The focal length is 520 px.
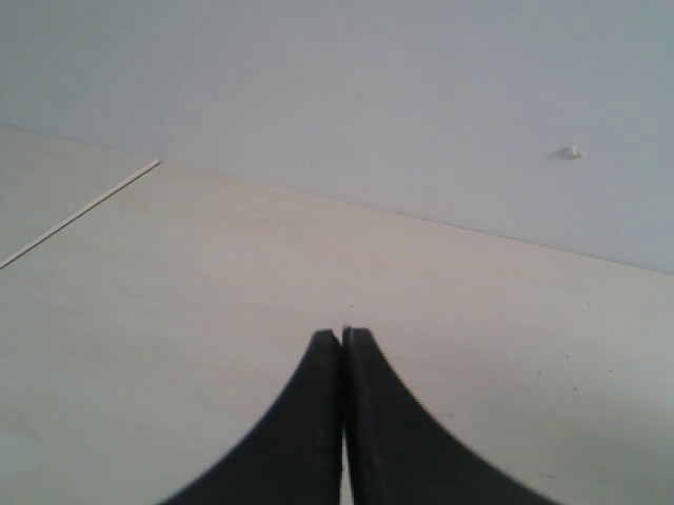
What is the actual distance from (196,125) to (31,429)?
434mm

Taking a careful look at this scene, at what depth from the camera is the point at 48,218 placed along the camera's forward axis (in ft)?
1.812

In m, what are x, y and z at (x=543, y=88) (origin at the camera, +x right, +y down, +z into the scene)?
(0.230, -0.155, 0.575)

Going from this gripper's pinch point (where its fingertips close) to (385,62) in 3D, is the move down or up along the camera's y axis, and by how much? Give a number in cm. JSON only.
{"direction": "up", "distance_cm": 22.1}

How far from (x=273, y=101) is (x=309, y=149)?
2.94 inches

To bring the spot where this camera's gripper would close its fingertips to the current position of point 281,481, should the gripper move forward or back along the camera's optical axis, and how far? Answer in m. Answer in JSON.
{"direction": "back", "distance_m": 0.057}

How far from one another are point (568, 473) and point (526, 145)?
0.371 m

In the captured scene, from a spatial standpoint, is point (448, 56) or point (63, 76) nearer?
point (448, 56)

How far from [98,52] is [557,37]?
0.534 m

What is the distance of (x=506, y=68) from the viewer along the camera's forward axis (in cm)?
57.1

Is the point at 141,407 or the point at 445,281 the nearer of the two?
the point at 141,407

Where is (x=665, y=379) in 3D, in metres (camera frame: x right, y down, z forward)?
(0.298, 0.136, 0.473)

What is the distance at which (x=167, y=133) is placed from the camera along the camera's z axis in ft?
2.265

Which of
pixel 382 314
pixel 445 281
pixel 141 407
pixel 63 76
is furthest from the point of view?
pixel 63 76

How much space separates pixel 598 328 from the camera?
20.82 inches

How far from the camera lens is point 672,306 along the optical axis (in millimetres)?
590

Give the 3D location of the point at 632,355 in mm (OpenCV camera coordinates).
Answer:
(283, 120, 498)

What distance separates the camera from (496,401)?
41.5 centimetres

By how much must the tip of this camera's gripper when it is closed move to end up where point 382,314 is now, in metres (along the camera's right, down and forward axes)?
(0.044, 0.049, 0.373)

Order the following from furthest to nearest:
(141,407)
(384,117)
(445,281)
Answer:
1. (384,117)
2. (445,281)
3. (141,407)

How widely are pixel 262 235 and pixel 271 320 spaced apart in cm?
15.4

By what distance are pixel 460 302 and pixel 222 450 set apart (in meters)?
0.287

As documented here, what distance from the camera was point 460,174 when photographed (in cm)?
64.5

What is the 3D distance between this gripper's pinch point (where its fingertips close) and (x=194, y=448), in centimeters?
25.9

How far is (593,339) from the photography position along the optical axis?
0.511 meters

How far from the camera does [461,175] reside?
646 mm

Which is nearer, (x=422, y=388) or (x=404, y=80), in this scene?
(x=422, y=388)
